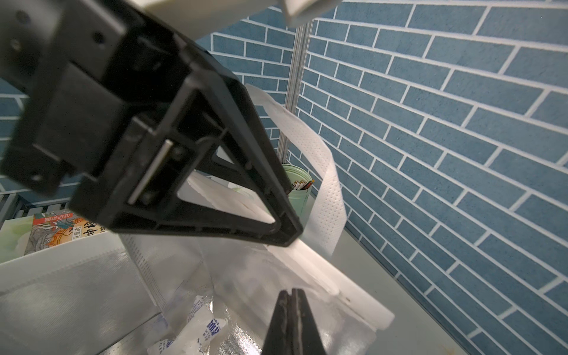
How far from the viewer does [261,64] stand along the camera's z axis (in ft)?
2.070

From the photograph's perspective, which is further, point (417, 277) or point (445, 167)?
point (417, 277)

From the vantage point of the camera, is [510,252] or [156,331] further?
[510,252]

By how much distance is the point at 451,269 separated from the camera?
1.367 ft

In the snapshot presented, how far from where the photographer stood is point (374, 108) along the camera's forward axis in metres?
0.498

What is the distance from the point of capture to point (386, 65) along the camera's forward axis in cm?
45.6

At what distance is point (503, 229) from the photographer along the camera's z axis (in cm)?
34.2

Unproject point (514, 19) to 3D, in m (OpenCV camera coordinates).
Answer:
(0.337, -0.229, 0.296)

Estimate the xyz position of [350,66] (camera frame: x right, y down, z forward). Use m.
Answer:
(0.171, -0.292, 0.533)

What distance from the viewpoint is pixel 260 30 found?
1.890 feet

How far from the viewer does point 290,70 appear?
27.32 inches

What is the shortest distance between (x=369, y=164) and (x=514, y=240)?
11.52 inches

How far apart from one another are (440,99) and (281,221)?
0.446 meters

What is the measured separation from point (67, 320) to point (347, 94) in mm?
627

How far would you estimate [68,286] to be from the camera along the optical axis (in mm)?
154

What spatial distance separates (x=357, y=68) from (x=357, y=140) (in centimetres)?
17.1

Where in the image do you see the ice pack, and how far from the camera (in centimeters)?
[197,332], 28.8 centimeters

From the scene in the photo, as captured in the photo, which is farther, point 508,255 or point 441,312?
point 441,312
